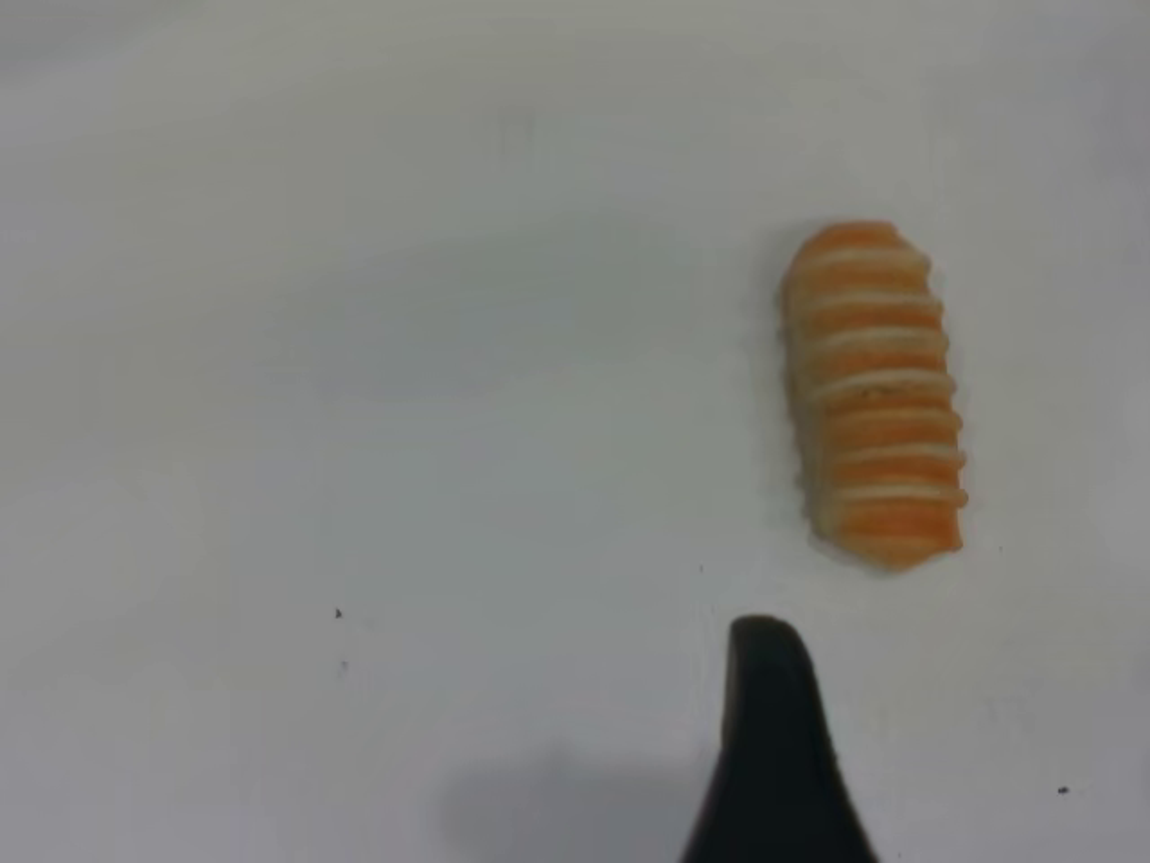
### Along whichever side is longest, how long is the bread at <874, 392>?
around 14.9 cm

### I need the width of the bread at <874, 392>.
around 6.7 cm

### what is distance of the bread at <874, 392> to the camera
around 44.1 cm

